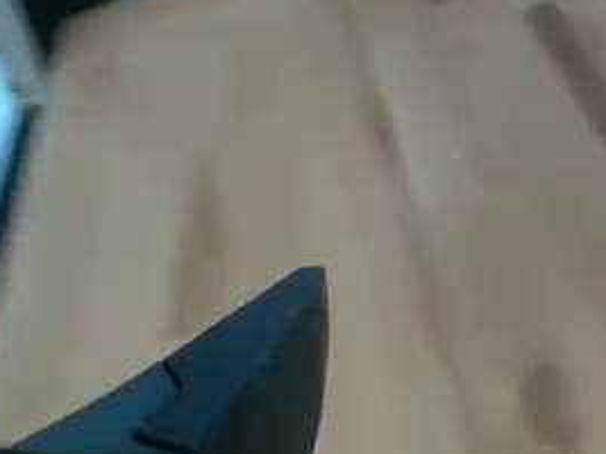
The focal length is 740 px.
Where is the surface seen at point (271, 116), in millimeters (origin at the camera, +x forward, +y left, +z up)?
(420, 16, 62)

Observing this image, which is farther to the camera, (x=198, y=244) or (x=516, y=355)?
(x=198, y=244)

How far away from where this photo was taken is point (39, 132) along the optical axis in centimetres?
51.2

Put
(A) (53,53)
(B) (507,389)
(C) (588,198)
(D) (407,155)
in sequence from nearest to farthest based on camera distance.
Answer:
(B) (507,389), (C) (588,198), (D) (407,155), (A) (53,53)

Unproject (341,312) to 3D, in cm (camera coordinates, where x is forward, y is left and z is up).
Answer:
(31.4, -1.7, -3.5)

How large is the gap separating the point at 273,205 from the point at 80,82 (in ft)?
0.761

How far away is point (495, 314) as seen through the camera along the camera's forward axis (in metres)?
0.281

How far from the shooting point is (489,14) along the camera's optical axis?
0.398 meters

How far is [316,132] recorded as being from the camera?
0.395 meters

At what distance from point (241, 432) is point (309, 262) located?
267 millimetres

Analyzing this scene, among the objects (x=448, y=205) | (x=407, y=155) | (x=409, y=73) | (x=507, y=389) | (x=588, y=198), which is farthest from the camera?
(x=409, y=73)

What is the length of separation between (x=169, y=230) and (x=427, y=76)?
0.516 ft

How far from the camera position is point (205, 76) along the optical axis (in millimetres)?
476

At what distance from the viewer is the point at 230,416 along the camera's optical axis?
69mm

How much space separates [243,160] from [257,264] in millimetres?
77

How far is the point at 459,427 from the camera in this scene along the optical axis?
0.260 metres

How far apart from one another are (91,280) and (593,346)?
251mm

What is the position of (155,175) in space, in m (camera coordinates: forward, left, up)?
(0.430, 0.080, 0.029)

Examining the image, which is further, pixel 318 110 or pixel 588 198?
pixel 318 110

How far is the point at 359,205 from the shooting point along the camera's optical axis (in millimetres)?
349

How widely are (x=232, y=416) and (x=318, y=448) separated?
220 millimetres

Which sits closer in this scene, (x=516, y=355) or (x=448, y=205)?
(x=516, y=355)

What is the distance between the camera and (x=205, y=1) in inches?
21.36
